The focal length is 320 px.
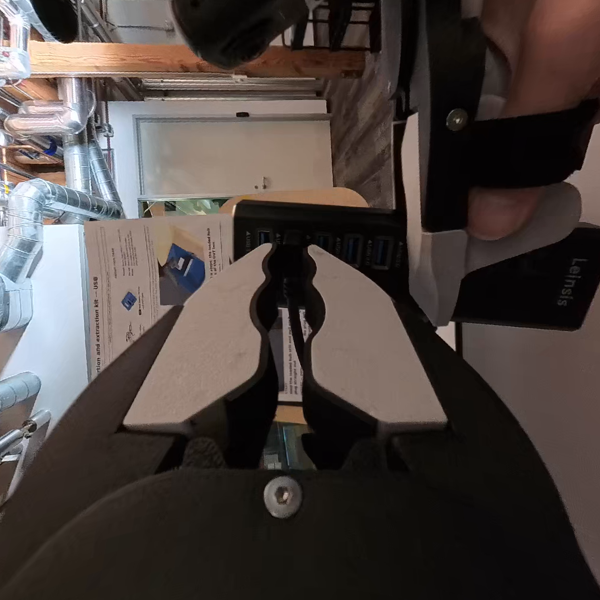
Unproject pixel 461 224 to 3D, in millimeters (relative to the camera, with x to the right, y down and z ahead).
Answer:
(57, -27, 113)

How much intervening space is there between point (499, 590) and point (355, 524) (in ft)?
0.061

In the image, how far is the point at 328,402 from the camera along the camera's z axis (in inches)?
2.79

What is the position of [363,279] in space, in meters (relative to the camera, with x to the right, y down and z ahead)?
(0.021, -0.008, 0.105)

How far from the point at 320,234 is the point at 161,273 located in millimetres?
424

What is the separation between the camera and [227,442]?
0.072 metres

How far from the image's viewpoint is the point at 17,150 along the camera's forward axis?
118.68 inches

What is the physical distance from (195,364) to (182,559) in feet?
0.122

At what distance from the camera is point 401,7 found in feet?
0.296

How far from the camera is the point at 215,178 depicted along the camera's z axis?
3886 mm

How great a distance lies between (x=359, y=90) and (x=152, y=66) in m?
1.790

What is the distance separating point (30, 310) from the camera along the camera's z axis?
2.507 m

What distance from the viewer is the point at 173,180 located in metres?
3.830

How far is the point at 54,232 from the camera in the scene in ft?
8.148

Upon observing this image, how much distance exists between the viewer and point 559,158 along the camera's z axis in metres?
0.096

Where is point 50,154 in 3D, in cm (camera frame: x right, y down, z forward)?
(-243.8, -144.2, 300.3)

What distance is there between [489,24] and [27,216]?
3.034m
